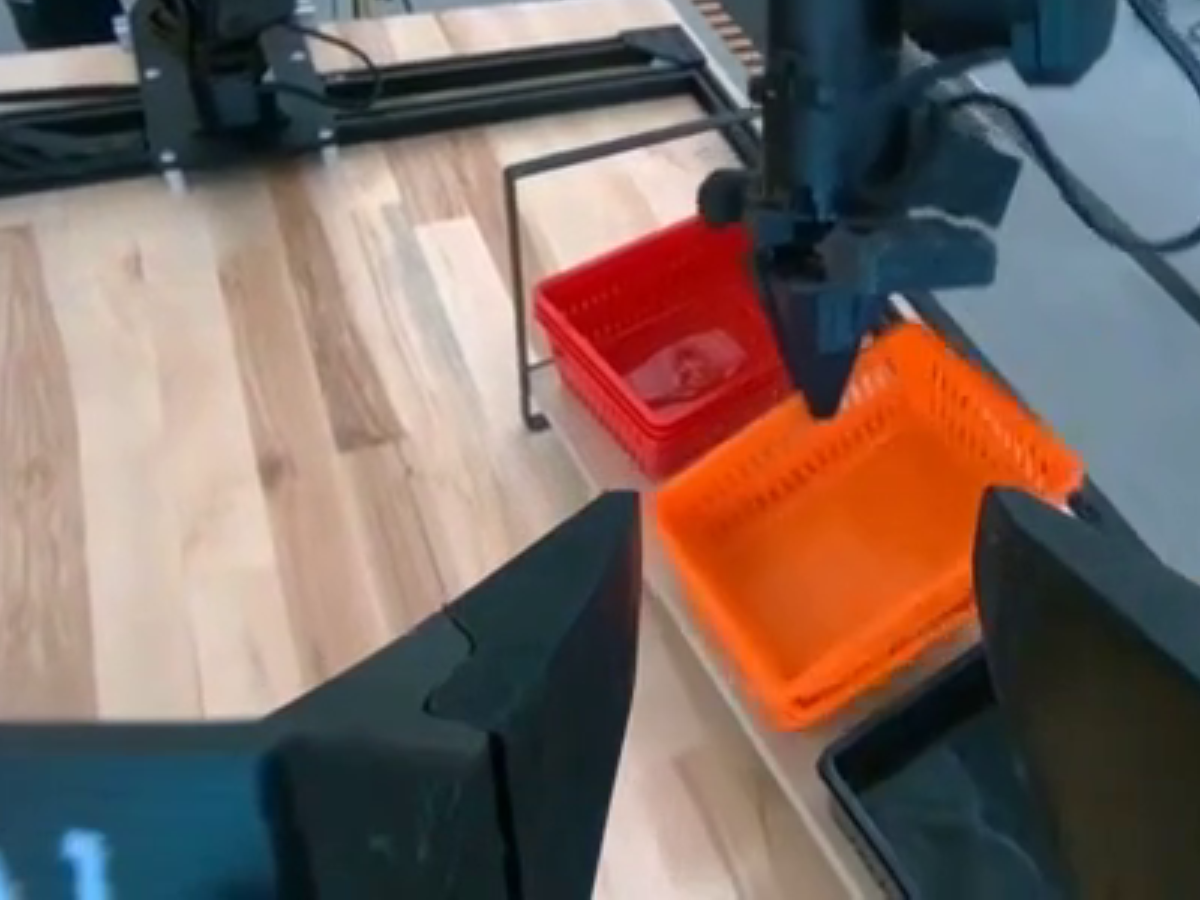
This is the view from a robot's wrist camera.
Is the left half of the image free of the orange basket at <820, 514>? yes
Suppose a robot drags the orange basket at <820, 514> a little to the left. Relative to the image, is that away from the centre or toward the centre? toward the centre
